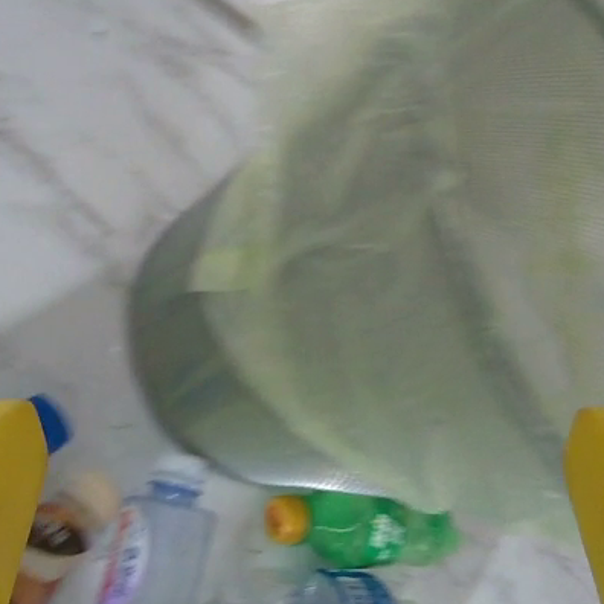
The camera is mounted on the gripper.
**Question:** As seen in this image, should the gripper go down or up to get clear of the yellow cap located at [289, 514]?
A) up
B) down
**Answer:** A

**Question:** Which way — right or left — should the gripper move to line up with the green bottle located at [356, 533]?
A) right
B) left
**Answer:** A

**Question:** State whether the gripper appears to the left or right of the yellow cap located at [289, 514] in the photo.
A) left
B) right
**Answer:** B

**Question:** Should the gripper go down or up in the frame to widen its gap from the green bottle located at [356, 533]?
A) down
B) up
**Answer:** B

